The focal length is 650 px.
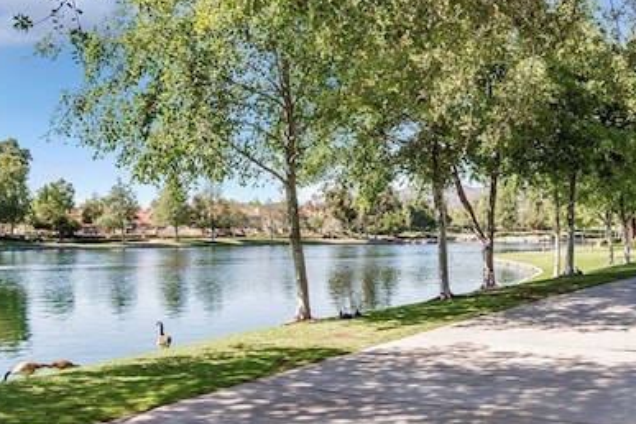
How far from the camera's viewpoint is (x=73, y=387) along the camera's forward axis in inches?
295

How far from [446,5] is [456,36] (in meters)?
0.66

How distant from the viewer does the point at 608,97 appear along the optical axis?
61.7ft

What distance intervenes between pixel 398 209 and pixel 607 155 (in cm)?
729

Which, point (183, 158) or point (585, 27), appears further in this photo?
point (183, 158)

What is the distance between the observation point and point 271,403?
6228 millimetres

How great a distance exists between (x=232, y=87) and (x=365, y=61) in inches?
176

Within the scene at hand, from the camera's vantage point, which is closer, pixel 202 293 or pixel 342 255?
pixel 202 293

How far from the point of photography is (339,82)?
562 inches

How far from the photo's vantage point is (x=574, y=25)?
8.62m

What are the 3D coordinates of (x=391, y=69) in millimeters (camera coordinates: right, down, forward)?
(1442, -2756, 12501)

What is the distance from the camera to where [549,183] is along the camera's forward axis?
2209 cm

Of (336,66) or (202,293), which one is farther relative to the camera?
(202,293)

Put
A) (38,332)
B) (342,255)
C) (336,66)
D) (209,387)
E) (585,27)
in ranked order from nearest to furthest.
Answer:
1. (209,387)
2. (585,27)
3. (336,66)
4. (38,332)
5. (342,255)

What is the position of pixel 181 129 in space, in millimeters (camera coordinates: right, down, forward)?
(-2789, -1717, 13712)

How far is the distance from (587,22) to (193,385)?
9566 millimetres

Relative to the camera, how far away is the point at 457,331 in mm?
10328

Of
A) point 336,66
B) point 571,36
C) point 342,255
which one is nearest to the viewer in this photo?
point 571,36

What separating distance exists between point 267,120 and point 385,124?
3.04m

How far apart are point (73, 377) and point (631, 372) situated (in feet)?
21.8

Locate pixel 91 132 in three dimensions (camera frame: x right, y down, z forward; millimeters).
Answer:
(-4970, -1763, 14838)

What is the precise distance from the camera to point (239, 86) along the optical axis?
1455cm

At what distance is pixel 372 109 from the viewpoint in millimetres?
15043
